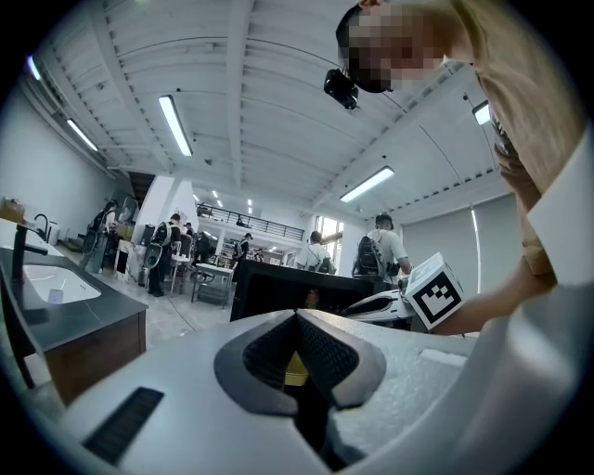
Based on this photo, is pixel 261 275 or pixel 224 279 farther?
pixel 224 279

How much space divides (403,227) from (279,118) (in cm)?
369.4

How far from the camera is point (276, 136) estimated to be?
1.887 meters

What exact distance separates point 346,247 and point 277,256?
7.521 ft

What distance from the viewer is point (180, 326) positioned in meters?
1.409

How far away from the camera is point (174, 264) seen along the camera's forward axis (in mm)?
2383

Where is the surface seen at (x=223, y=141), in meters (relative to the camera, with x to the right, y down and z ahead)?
(-1.289, -1.735, 2.036)

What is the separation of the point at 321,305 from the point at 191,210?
543.4cm

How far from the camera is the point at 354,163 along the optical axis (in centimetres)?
207.8

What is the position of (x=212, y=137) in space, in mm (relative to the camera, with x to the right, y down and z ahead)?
(-1478, -1791, 1943)

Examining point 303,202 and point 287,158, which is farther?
point 303,202

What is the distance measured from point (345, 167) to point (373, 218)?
2310mm

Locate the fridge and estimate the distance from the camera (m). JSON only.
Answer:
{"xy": [277, 291], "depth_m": 0.578}

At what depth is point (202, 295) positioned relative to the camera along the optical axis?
2.575m

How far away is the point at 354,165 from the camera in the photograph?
2087 millimetres

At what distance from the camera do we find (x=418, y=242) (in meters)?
2.745

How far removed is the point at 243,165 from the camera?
2659 mm
